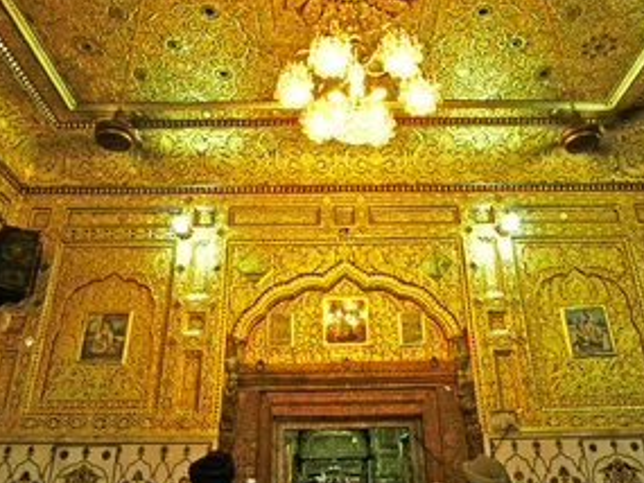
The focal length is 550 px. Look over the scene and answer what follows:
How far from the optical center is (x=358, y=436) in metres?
7.71

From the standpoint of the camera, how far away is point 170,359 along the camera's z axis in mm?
5497

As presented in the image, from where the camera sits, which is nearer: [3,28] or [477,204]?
[3,28]

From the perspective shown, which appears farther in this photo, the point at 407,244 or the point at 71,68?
the point at 407,244

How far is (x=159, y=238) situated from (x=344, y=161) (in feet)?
7.21

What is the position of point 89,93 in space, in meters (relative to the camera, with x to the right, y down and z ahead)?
(-2.30, -1.49, 5.34)

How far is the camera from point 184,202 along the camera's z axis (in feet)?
20.0

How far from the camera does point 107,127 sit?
4319 mm

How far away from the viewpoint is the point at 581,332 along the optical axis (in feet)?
18.1

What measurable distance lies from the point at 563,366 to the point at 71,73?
547 centimetres

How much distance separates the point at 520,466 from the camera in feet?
16.7

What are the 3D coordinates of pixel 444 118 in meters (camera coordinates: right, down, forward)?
(1.30, -1.33, 5.65)

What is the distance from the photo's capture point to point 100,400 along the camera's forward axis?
5.39 metres

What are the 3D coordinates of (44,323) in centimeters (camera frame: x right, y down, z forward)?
(-274, 77, 563)

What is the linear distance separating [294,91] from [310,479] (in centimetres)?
528

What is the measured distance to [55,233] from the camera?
6005mm

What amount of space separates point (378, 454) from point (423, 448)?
2.49 m

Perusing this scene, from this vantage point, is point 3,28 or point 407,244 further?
point 407,244

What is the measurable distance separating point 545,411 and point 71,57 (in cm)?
544

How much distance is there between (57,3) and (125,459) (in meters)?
3.95

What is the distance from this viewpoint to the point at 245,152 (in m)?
6.07
